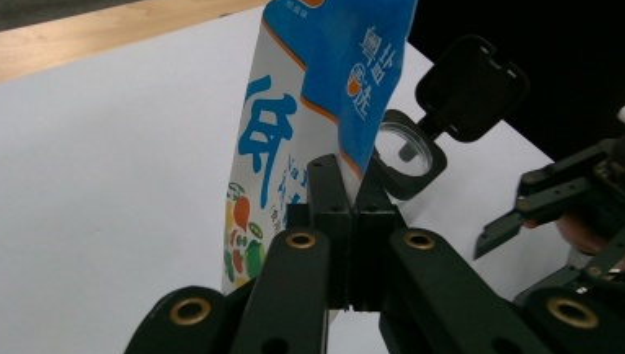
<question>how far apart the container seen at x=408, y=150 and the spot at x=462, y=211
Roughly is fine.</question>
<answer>~133 mm</answer>
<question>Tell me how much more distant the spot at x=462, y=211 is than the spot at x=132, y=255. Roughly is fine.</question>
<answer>~152 mm</answer>
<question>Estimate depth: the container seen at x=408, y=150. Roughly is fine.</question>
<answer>~324 mm</answer>
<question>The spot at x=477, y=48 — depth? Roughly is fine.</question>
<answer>~291 mm</answer>
